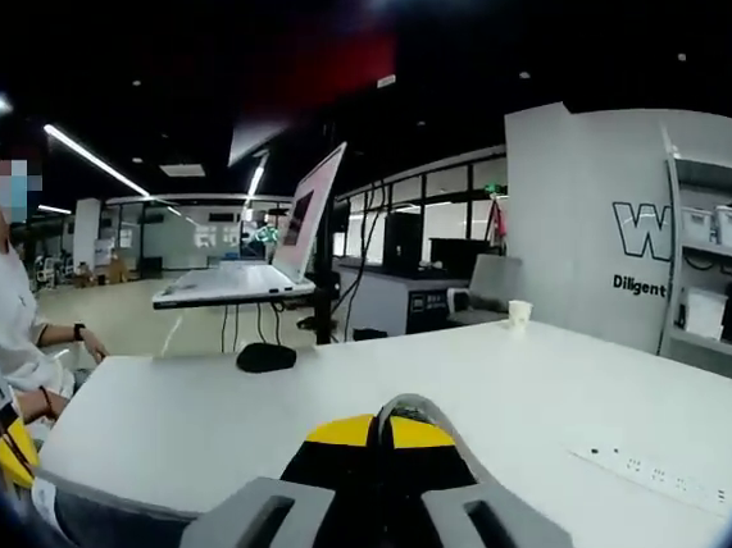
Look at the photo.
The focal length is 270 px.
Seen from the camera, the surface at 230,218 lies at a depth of 548 centimetres.
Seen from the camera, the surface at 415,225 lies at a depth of 282 centimetres.
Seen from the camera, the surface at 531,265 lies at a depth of 245 centimetres.
